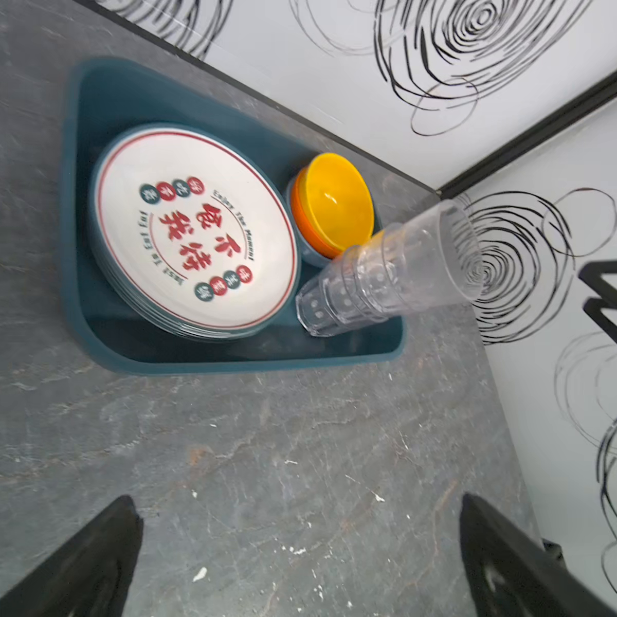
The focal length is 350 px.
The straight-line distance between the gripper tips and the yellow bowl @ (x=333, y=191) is 39.8 centimetres.
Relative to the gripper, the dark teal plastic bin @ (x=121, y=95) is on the left.
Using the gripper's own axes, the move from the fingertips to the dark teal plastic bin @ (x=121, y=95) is 15.0 centimetres left, 11.2 centimetres up and 28.2 centimetres forward.
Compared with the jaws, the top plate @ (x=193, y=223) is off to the left.
